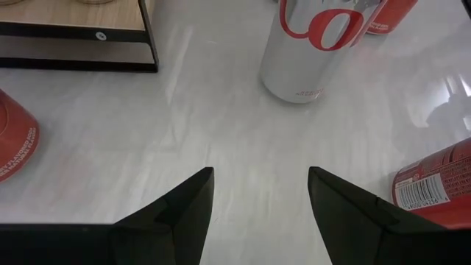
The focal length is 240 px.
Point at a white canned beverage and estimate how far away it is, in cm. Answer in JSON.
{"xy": [319, 26], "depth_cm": 14.3}
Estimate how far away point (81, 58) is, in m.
0.202
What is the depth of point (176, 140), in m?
0.191
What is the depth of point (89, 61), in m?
0.206
